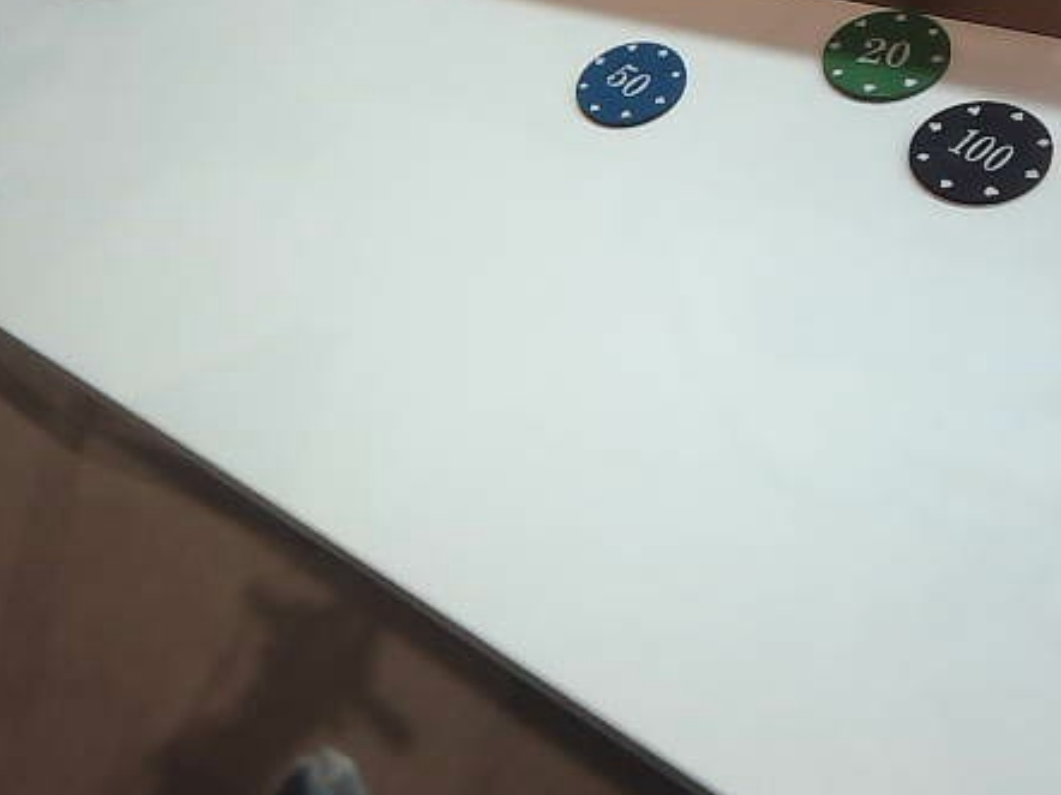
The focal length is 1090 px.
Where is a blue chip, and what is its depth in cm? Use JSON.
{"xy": [637, 78], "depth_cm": 38.6}
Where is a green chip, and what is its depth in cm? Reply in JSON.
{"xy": [886, 54], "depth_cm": 35.8}
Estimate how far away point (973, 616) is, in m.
0.26
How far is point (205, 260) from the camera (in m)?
0.41
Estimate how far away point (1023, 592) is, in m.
0.26
